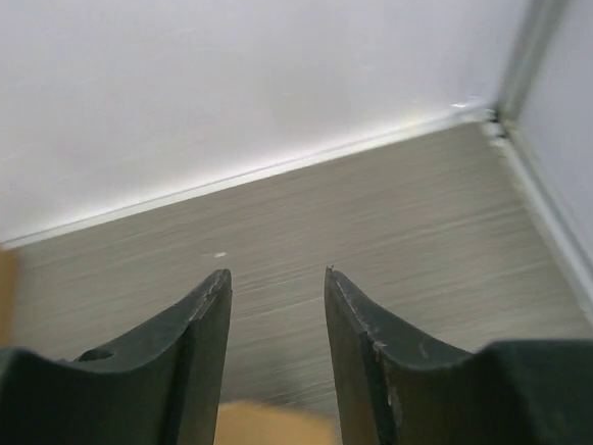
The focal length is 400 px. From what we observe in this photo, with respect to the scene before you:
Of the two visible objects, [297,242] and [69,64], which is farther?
[297,242]

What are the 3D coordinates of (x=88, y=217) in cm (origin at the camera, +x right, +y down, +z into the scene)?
(-32.8, -0.7, 61.5)

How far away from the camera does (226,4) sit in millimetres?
397

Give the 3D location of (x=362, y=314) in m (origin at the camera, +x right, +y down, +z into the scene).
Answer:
(0.016, 0.022, 0.097)

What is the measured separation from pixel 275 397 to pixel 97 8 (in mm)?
439

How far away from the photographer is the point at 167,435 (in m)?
0.069

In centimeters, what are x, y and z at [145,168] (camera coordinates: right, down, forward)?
(-21.6, -7.7, 56.5)

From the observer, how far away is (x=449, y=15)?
1.496 feet

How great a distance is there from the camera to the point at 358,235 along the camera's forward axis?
51.8 centimetres

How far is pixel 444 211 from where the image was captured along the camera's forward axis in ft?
1.681

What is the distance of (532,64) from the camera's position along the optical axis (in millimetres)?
508

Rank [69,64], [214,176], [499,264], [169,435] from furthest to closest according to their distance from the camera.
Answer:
[214,176], [499,264], [69,64], [169,435]

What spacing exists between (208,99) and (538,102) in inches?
16.51

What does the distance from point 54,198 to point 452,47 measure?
585 millimetres

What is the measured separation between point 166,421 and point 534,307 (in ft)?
1.544

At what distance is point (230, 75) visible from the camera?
1.528 ft

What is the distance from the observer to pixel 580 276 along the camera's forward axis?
45.6 cm

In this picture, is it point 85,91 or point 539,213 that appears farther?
point 539,213

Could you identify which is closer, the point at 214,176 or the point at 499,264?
the point at 499,264

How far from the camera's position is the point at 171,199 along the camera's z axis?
60.1 cm

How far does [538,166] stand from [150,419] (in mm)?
596

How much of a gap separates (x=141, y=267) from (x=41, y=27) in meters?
0.310

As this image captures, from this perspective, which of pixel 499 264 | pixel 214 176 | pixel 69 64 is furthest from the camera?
pixel 214 176
